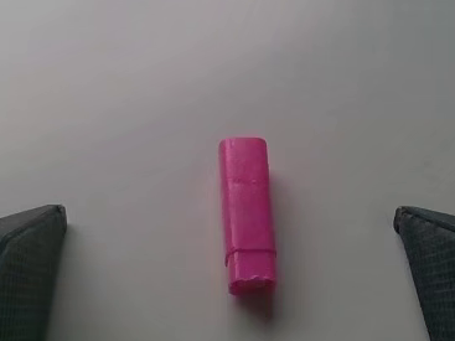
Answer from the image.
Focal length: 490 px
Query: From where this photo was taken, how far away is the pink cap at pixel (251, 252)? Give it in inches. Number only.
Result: 3.5
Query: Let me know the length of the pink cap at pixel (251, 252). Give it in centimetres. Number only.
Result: 3.1
